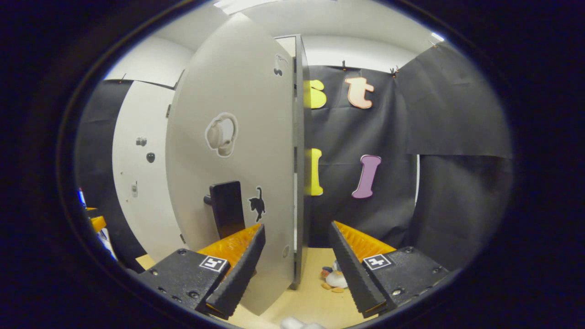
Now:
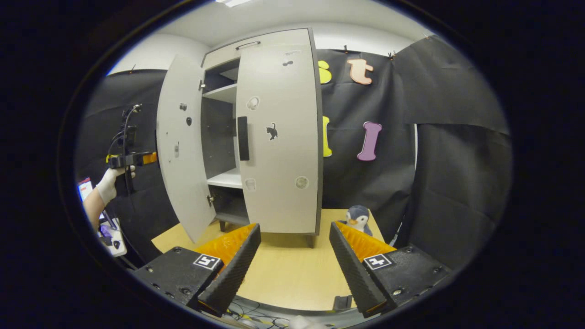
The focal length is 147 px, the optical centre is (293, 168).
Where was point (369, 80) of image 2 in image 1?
[369, 103]
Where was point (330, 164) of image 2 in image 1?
[321, 203]
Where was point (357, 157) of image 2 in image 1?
[351, 195]
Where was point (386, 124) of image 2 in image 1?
[386, 155]
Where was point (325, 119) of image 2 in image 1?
[316, 151]
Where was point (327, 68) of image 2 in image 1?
[321, 89]
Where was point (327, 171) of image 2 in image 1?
[317, 210]
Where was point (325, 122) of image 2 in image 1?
[316, 155]
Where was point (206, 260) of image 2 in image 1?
on the gripper
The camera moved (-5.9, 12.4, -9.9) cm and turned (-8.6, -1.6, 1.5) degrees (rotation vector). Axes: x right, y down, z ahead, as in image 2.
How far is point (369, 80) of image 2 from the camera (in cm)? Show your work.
In image 1: (369, 103)
Lens distortion: too large to triangulate
Estimated depth ≈ 72.7 cm
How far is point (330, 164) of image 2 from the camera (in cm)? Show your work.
In image 1: (321, 203)
Lens distortion: too large to triangulate
Estimated depth ≈ 92.8 cm
